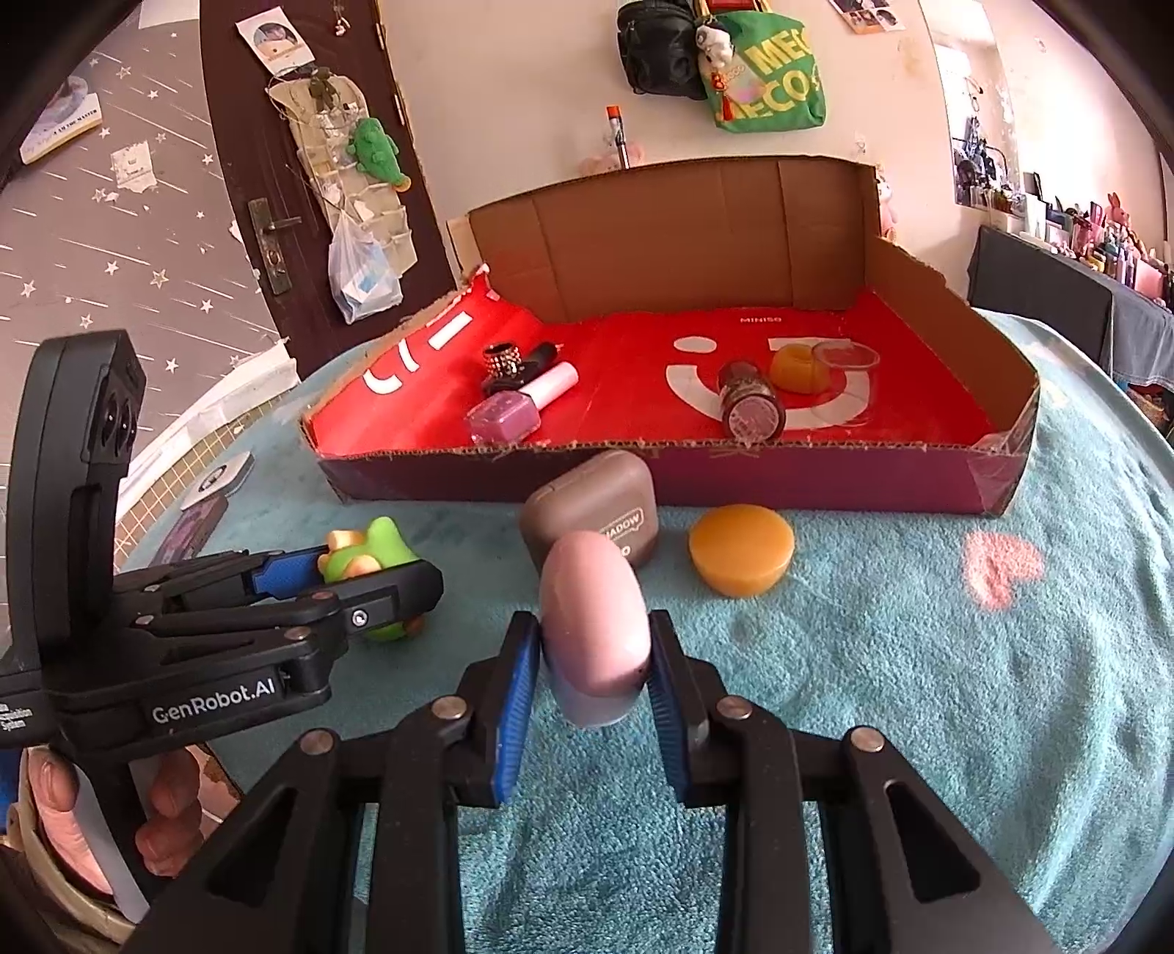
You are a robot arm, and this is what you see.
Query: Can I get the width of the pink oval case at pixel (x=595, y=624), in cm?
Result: About 2.6 cm.
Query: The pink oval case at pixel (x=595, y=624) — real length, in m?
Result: About 0.051 m.
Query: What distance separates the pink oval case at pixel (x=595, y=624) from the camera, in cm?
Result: About 9.9 cm.
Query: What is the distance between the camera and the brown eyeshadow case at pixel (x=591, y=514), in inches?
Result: About 5.6 in.
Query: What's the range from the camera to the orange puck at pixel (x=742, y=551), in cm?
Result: About 14.5 cm.
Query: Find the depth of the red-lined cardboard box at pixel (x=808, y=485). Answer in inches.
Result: About 6.2 in.
